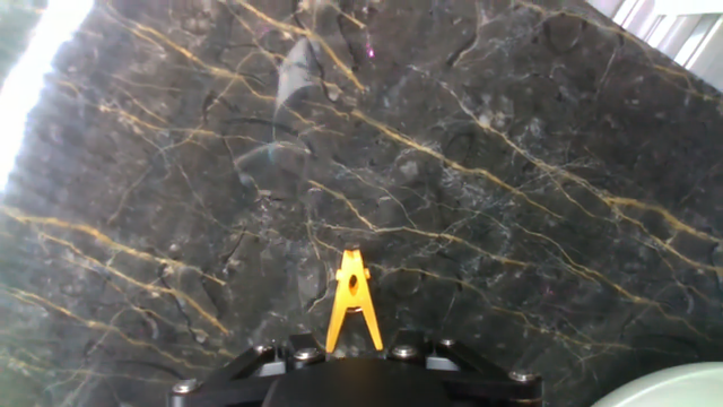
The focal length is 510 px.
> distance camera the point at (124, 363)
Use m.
approx. 0.276 metres
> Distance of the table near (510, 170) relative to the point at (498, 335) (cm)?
approx. 9.5 centimetres
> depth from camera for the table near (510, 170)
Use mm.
approx. 261 millimetres
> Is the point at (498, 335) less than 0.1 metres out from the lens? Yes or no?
no
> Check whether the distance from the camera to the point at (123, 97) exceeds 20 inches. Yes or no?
no
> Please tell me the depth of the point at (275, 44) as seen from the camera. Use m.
approx. 0.237 metres
